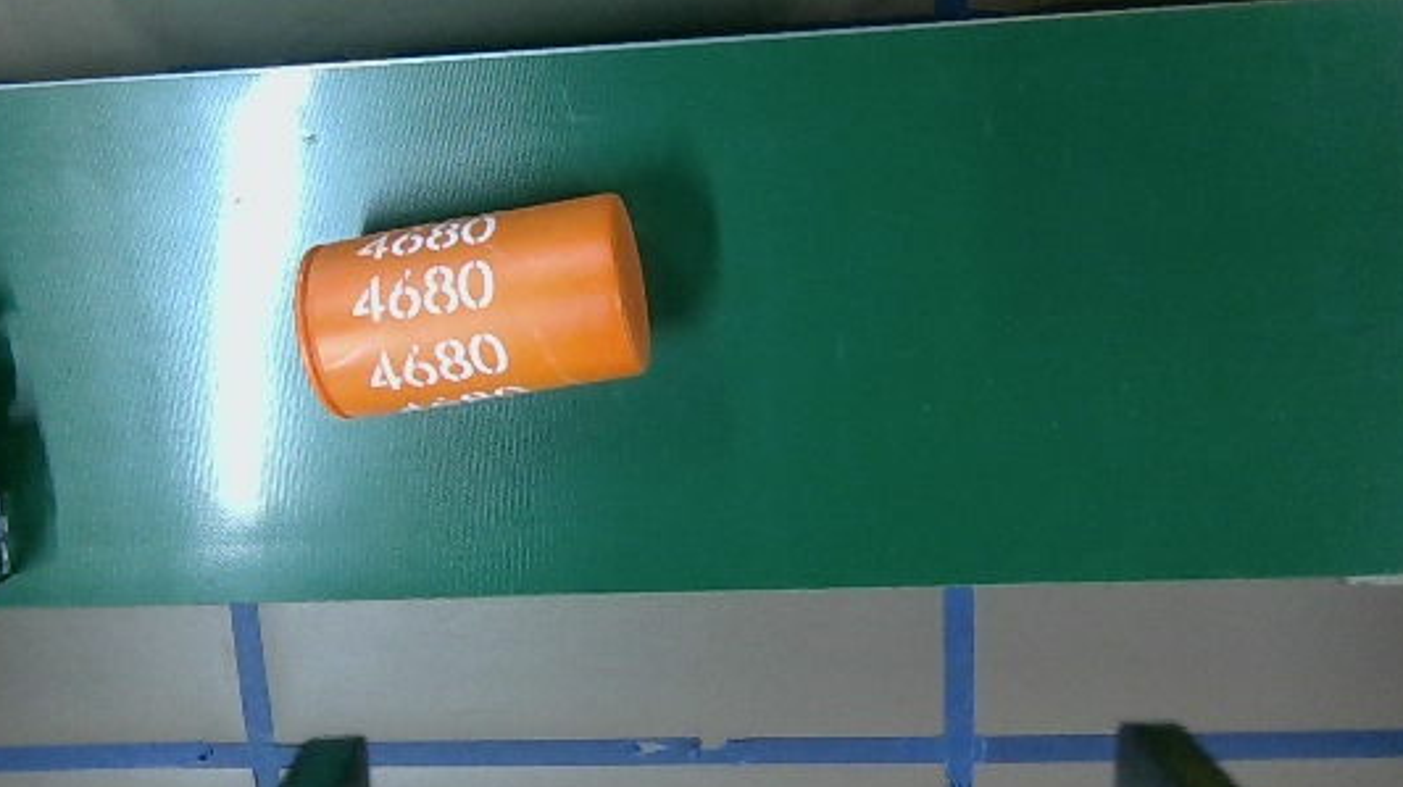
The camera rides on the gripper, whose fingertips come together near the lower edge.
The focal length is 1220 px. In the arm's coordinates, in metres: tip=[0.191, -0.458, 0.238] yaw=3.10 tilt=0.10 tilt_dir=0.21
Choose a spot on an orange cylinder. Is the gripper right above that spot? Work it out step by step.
Orange cylinder: pixel (467, 309)
Spot straight below the gripper: (756, 455)
Offset right in the picture ≈ -0.069 m
Offset up in the picture ≈ 0.044 m
Picture right, in the arm's axes = (cos(yaw), sin(yaw)) = (cos(3.10), sin(3.10)) = (-0.999, 0.042)
Picture up, in the arm's axes = (-sin(yaw), cos(yaw)) = (-0.042, -0.999)
Move = offset right × picture right + offset up × picture up = -0.069 × (-0.999, 0.042) + 0.044 × (-0.042, -0.999) = (0.067, -0.047) m
Target = tip + move = (0.191, -0.458) + (0.067, -0.047) = (0.258, -0.505) m
Distance to move = √(0.067² + (-0.047)²) = 0.082 m
Lined up (within 0.02 m)? 0.082 ≥ 0.02, so no
